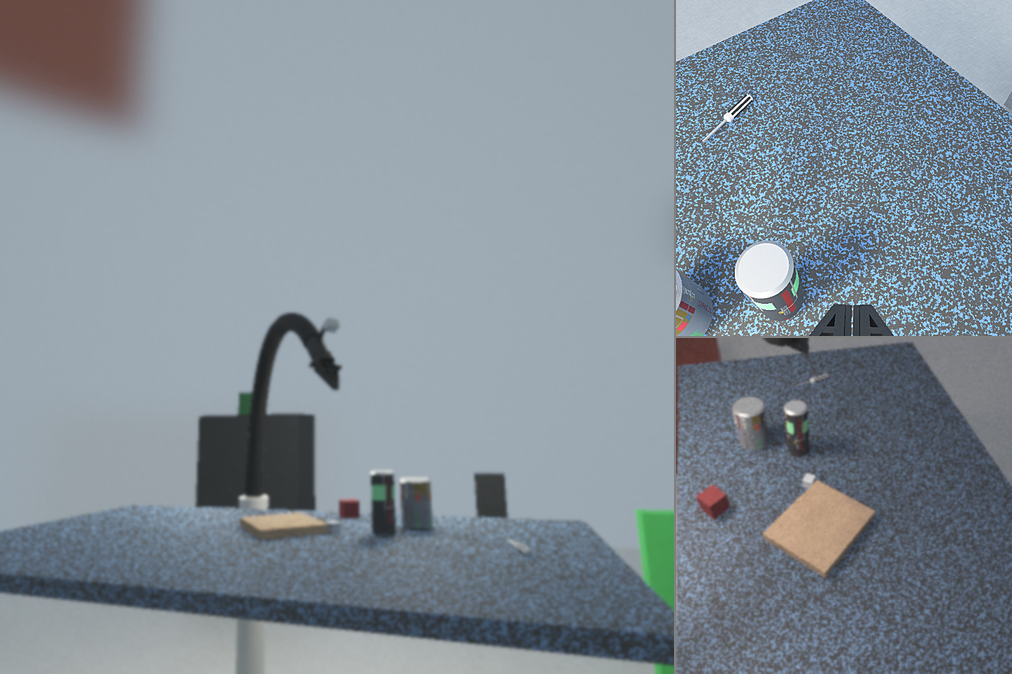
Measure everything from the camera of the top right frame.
**How far is the screwdriver @ <733, 113> from me, looking through this camera? (Unit: inches) Number only.**
22.9

**How far is the can @ <770, 280> from me, looking through this camera? (Unit: inches) Number only.**
13.1

**How far is the point at <947, 155> from me, looking through this camera? (Unit: inches) Number only.**
22.2

